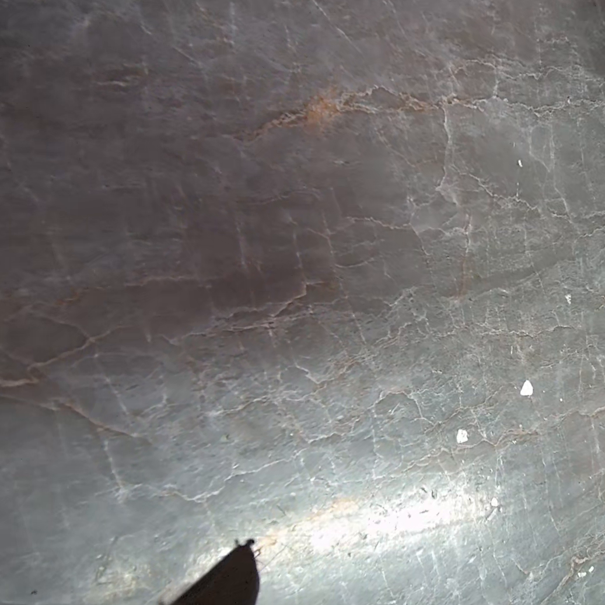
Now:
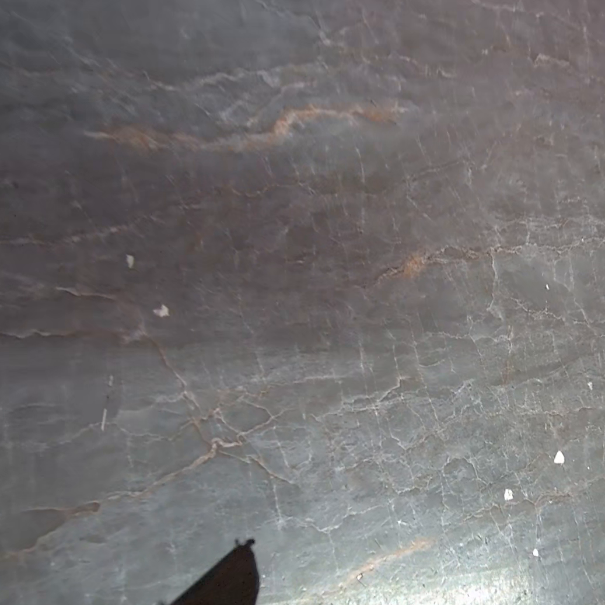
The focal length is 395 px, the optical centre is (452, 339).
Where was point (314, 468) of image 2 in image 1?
[173, 413]
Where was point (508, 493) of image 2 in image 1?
[462, 435]
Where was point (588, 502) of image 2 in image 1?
[558, 440]
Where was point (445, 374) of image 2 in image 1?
[375, 279]
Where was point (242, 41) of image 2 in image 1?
out of view
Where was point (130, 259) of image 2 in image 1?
out of view
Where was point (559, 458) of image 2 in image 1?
[526, 389]
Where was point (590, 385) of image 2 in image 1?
[568, 298]
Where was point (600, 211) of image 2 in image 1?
[593, 63]
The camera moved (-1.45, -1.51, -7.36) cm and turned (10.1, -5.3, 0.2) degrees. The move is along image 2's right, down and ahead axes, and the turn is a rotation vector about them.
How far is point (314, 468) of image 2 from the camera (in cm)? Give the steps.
In image 1: (173, 413)
Lens distortion: small, but non-square pixels can throw off triangulation
Estimated depth ≈ 23.0 cm
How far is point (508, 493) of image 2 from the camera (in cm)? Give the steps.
In image 1: (462, 435)
Lens distortion: small, but non-square pixels can throw off triangulation
Estimated depth ≈ 27.5 cm
